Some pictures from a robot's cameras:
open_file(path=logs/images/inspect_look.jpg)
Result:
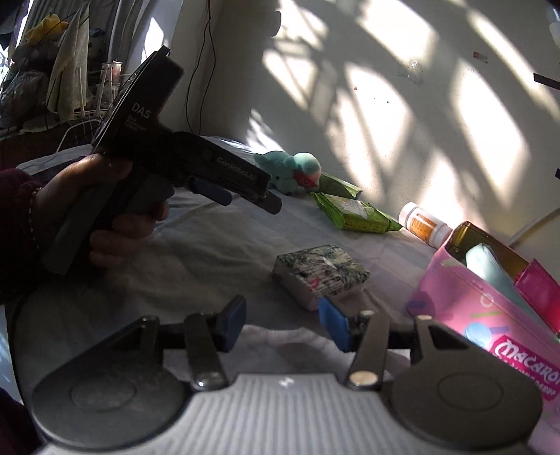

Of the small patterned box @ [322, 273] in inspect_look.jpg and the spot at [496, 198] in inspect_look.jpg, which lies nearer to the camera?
small patterned box @ [322, 273] in inspect_look.jpg
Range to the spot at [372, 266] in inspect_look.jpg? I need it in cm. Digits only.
29.1
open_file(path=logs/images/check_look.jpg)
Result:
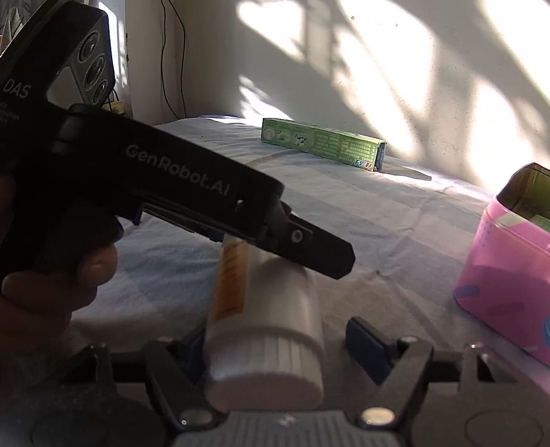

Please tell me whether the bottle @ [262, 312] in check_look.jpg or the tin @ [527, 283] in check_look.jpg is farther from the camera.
tin
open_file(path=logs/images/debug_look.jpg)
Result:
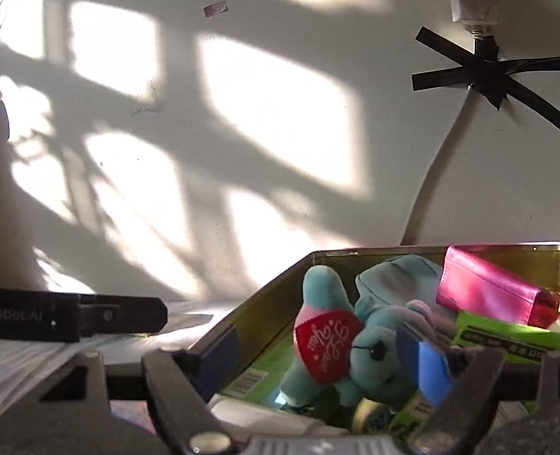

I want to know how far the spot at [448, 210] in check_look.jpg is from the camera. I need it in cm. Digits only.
29.1
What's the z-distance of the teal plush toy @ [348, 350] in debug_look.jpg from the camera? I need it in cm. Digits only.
23.1
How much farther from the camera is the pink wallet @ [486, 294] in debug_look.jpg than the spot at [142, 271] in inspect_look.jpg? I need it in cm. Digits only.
5.9
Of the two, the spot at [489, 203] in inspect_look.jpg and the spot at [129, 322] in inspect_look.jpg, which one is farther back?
spot at [489, 203] in inspect_look.jpg
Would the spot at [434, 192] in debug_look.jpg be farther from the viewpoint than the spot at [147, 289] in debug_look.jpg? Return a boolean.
false
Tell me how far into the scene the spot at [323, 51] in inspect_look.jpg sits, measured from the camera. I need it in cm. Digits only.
47.7
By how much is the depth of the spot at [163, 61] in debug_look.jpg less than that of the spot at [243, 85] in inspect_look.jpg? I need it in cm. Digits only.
17.6
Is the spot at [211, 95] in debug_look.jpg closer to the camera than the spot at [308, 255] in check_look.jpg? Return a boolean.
false
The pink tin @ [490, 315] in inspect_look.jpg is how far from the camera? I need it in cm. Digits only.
16.7
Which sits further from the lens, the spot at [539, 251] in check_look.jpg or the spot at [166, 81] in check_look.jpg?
spot at [166, 81] in check_look.jpg
